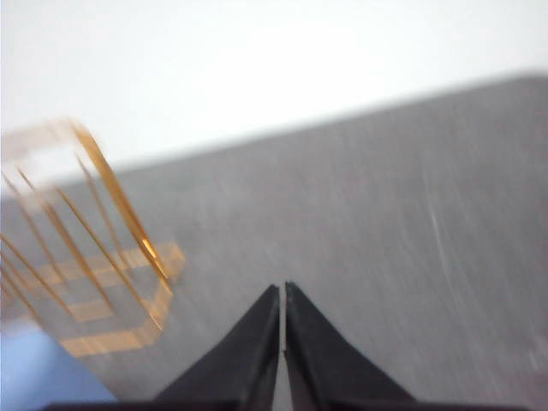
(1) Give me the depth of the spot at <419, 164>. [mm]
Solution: The spot at <419, 164> sits about 477 millimetres away.
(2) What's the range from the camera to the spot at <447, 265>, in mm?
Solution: Roughly 322 millimetres.
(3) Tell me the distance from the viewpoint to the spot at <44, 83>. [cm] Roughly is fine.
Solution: The depth is 69 centimetres.
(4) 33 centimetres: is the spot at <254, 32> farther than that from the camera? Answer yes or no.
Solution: yes
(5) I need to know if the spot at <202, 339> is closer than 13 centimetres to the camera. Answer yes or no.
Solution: no
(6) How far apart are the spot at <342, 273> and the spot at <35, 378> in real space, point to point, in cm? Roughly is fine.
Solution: Somewhere around 23 centimetres.
